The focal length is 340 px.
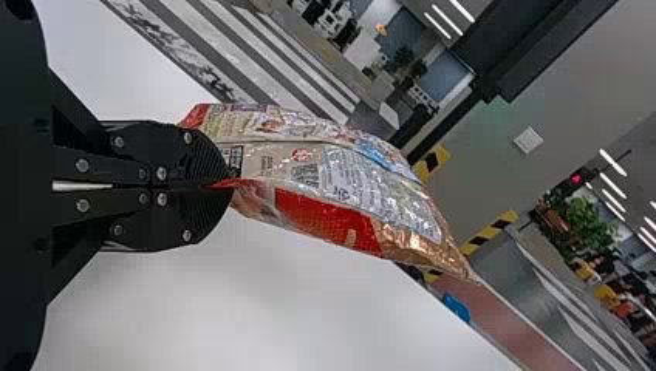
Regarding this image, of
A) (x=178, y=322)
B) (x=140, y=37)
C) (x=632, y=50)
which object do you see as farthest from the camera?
(x=632, y=50)

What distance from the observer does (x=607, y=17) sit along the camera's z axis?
1.764 metres

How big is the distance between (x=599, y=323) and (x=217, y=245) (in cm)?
840.8

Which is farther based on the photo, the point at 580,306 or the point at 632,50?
the point at 580,306

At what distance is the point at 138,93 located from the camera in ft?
1.511

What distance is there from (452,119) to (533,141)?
1002 mm

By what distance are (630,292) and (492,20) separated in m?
10.368

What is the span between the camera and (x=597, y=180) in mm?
8251

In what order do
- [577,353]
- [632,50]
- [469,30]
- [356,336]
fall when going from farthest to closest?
[577,353] → [632,50] → [469,30] → [356,336]

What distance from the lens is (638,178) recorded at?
7817mm

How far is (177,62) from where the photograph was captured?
7.621 feet

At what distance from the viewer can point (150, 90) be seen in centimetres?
48.8

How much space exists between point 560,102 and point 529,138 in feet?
0.815

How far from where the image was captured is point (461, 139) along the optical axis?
2.098m

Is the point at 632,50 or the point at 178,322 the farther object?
the point at 632,50

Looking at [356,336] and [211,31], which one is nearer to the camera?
[356,336]

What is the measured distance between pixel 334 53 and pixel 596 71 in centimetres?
634.8

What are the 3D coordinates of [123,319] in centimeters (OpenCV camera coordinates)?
(-18.4, 11.9, 29.2)

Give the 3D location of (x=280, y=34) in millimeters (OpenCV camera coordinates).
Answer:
(-859, -2448, 5481)

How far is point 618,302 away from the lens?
323.72 inches

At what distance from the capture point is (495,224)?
223.5cm

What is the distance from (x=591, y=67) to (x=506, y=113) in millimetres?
478

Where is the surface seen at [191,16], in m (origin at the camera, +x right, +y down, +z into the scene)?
(-1.364, -1.614, 3.200)
